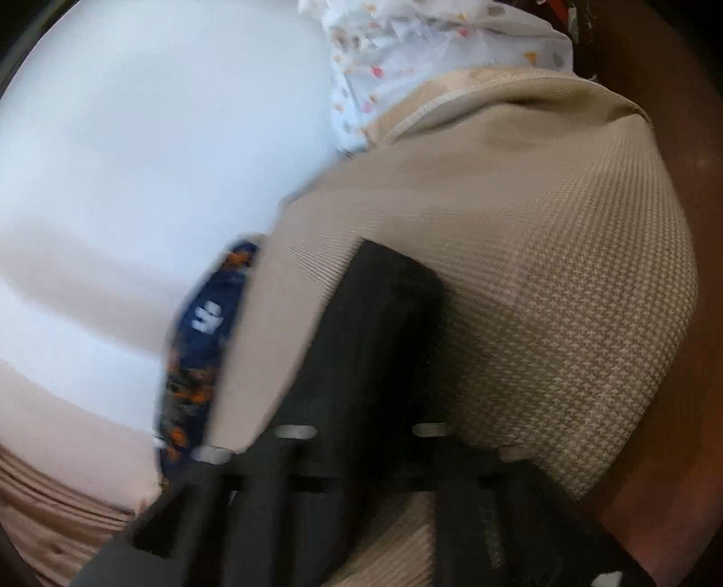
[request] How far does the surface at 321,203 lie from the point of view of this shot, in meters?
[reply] 0.351 m
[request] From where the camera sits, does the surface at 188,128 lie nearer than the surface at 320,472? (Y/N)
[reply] N
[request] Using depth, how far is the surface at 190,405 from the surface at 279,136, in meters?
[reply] 0.718 m
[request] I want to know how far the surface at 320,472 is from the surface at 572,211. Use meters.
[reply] 0.135 m
